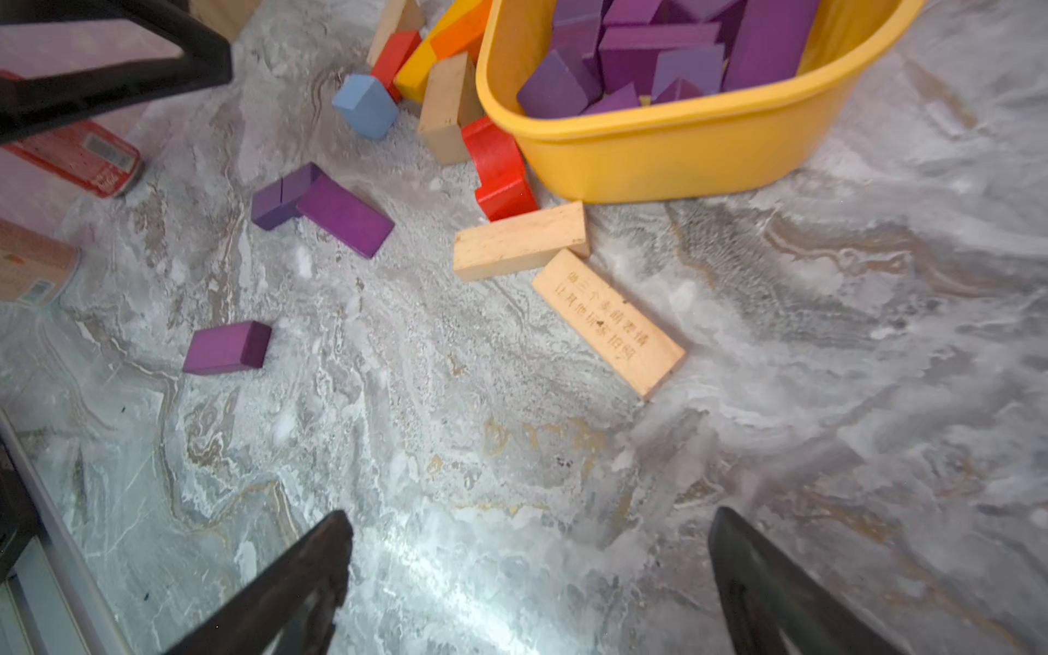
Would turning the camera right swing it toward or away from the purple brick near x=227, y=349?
Away from.
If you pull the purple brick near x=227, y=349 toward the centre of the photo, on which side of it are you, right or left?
Right.
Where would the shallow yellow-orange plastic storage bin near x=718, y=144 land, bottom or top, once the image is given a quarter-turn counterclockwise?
Top.
